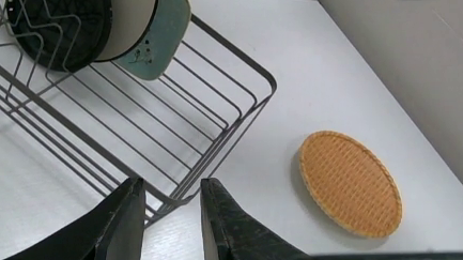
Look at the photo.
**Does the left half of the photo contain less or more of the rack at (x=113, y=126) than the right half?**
More.

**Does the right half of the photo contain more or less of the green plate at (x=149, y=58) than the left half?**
Less.

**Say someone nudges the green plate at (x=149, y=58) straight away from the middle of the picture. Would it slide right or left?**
Left.

